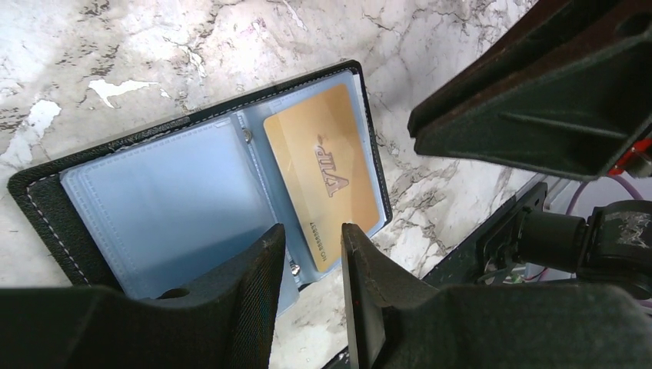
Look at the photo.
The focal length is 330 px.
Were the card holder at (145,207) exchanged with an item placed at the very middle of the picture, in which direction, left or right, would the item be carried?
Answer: left
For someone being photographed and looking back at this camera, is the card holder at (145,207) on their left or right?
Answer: right
